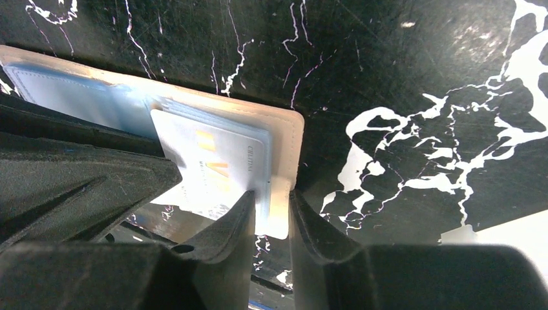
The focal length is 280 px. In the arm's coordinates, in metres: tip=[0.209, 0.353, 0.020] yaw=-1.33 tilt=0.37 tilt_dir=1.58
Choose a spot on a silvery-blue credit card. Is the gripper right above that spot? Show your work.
Silvery-blue credit card: at (213, 161)
Going straight down, the gripper lands at: (271, 192)
Gap right in the image ≈ -0.029 m
Gap up in the image ≈ 0.017 m
Image right, in the arm's axes = (cos(yaw), sin(yaw)) = (cos(-1.33), sin(-1.33)) = (0.238, -0.971)
Image up, in the arm's axes = (-sin(yaw), cos(yaw)) = (0.971, 0.238)
Move = gap right × image right + gap up × image up = -0.029 × (0.238, -0.971) + 0.017 × (0.971, 0.238) = (0.010, 0.032) m
Goal = tip + move = (0.209, 0.353) + (0.010, 0.032) = (0.219, 0.385) m
Distance to move = √(0.010² + 0.032²) = 0.034 m
Lined up (within 0.02 m)? 0.034 ≥ 0.02, so no
